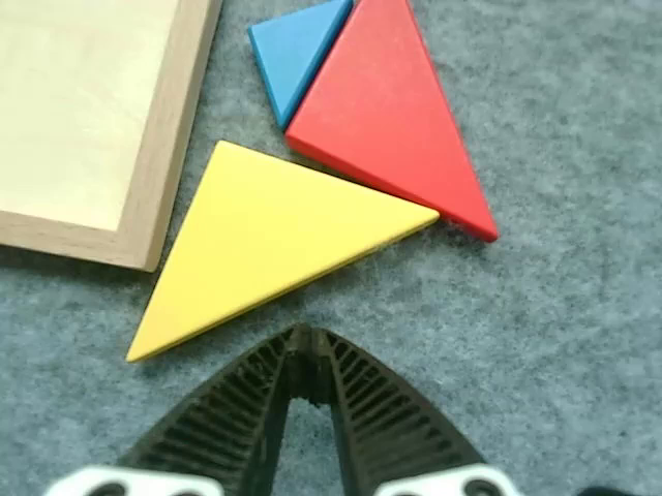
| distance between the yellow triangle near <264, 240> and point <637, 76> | 129 millimetres |
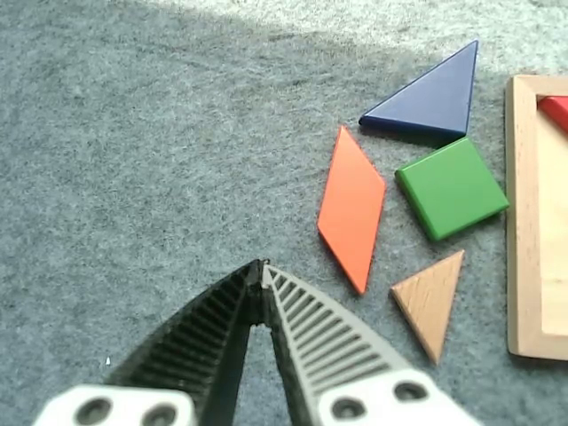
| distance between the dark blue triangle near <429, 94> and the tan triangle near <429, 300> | 91 millimetres |
